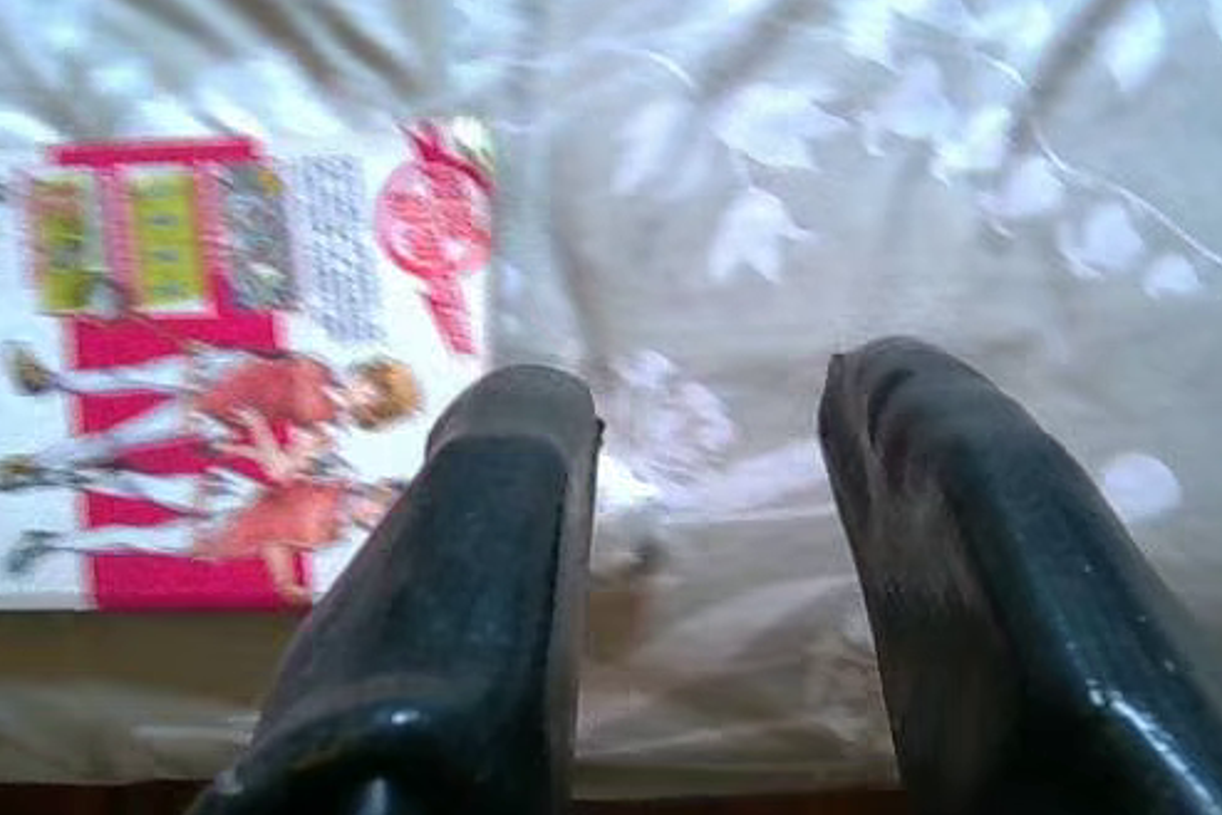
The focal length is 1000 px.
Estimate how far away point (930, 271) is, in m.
0.311
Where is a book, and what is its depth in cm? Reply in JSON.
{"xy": [194, 348], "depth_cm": 30.6}
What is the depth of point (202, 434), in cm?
30.2
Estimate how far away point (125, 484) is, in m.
0.301
